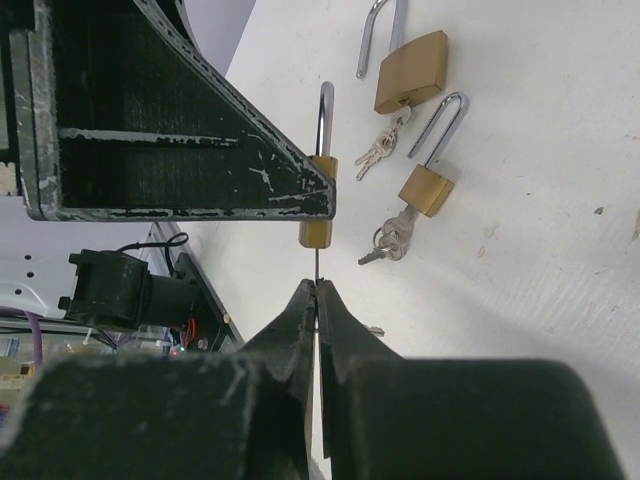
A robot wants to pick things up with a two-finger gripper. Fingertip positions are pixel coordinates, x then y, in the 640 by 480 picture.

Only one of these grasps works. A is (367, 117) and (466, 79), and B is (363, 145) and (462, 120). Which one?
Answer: A

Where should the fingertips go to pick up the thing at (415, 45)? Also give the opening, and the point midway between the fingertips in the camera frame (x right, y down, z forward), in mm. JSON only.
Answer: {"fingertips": [[369, 117], [464, 70]], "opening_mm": 85, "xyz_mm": [67, -109, 289]}

